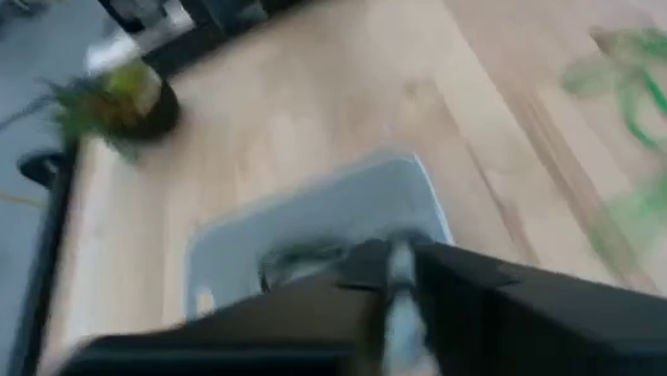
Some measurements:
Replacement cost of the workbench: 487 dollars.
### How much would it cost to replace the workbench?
487 dollars

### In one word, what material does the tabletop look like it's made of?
Wood

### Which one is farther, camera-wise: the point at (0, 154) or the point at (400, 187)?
The point at (0, 154).

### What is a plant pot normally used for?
Holding a growing plant

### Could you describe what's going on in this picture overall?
A blurry view looks down on a light wooden surface with a grey bin on it, and dark gripper parts fill the bottom of the frame. A plant in a dark pot sits at the upper left, and something green and see-through lies at the right. A dark object can be made out inside the bin.

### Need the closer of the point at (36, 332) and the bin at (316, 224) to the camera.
The bin at (316, 224).

